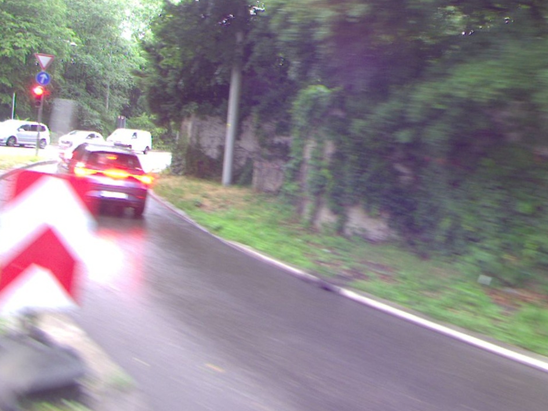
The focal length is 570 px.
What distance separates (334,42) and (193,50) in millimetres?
11898

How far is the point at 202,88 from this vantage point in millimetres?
24782

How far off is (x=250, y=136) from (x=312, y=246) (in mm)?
12503

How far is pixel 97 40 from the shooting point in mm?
65576

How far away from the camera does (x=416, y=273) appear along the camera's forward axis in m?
8.67

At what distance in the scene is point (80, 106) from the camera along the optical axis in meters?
68.0

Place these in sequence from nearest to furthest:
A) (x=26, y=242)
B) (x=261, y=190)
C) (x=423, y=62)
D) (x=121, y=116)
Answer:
(x=26, y=242) → (x=423, y=62) → (x=261, y=190) → (x=121, y=116)

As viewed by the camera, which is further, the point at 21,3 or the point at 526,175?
the point at 21,3

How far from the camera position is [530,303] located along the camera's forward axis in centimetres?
767

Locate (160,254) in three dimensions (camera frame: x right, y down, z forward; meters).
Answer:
(-1.76, 0.74, 9.36)

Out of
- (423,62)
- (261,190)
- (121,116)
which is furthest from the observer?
(121,116)

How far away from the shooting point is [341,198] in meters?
12.4

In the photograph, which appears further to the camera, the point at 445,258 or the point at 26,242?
the point at 445,258

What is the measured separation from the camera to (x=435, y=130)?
7470 millimetres

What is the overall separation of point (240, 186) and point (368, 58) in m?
13.3

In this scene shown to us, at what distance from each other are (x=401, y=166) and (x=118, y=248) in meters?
5.75

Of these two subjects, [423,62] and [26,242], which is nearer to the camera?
[26,242]

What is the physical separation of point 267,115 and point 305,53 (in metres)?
8.51

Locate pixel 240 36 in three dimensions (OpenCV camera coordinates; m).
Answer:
(-1.16, -5.86, 20.50)

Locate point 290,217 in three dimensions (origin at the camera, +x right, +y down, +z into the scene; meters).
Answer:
(0.42, 0.26, 13.86)

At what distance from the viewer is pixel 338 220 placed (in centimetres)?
1229

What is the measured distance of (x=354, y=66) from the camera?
9586 millimetres

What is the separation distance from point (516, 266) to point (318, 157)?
5.45 m
